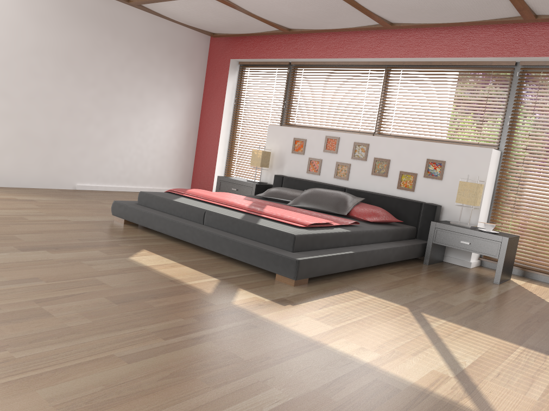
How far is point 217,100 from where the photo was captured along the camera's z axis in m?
7.25

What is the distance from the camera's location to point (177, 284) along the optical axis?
2.83m

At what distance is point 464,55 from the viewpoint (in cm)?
496

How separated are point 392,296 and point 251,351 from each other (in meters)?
1.53

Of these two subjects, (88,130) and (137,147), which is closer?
(88,130)

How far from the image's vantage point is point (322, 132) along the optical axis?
5937 millimetres

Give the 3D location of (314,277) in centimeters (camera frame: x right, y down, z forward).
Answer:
(29, 52, 350)

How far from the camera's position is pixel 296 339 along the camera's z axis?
227 cm

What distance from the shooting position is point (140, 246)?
3643 millimetres

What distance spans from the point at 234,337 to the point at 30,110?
4599 millimetres

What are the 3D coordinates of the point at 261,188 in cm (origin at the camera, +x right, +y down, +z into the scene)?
(-17, -21, 612)

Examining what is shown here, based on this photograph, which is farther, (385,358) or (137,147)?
(137,147)

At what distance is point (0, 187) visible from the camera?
5.44m

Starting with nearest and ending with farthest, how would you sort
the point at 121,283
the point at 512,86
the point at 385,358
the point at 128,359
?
the point at 128,359
the point at 385,358
the point at 121,283
the point at 512,86

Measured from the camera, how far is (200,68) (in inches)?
289

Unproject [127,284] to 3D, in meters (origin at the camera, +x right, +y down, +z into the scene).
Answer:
(-0.82, 0.44, 2.69)

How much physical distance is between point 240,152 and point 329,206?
8.74 feet

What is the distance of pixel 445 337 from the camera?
2613 mm

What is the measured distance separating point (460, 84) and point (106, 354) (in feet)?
15.2

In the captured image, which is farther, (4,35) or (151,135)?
(151,135)

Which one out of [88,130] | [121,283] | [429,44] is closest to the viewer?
[121,283]

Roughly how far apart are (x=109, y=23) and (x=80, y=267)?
426 centimetres

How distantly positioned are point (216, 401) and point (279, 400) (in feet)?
0.74
